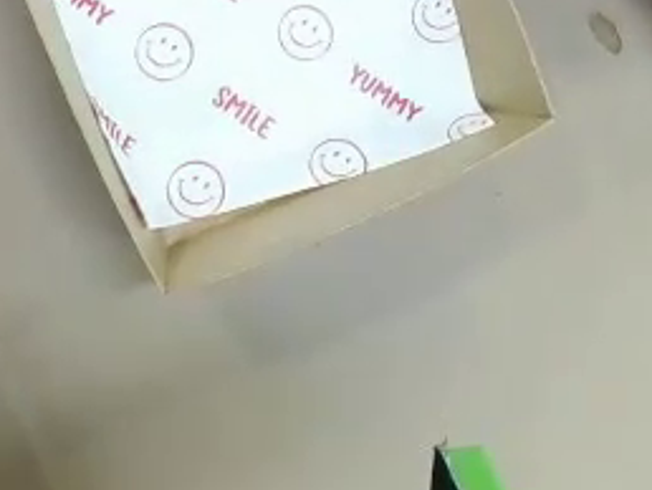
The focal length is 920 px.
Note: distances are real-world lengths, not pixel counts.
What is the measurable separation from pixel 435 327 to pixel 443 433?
0.037 meters

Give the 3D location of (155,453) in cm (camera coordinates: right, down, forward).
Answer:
(-5.2, 6.6, 28.0)

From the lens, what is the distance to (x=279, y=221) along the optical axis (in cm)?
27.7

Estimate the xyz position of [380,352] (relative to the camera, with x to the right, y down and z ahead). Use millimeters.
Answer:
(18, 35, 298)

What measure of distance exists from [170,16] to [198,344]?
0.102 m

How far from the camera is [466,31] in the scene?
11.40 inches

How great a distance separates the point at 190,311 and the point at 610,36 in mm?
177

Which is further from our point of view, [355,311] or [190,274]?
[355,311]

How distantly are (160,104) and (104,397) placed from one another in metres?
0.092

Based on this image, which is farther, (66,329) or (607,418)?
(607,418)

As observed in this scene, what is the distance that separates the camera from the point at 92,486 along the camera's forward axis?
275 mm

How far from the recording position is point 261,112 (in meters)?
0.282

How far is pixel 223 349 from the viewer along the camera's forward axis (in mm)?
284

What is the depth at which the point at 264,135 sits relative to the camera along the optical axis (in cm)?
28.2

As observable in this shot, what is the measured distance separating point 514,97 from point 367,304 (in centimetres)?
8.1

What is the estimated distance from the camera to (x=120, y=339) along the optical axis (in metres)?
0.276

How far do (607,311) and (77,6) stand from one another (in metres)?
0.209

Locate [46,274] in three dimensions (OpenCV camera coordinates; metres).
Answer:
(-0.084, 0.009, 0.269)

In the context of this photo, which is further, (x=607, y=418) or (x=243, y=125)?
(x=607, y=418)

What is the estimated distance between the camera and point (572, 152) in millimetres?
314

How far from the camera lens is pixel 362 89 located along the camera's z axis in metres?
0.290
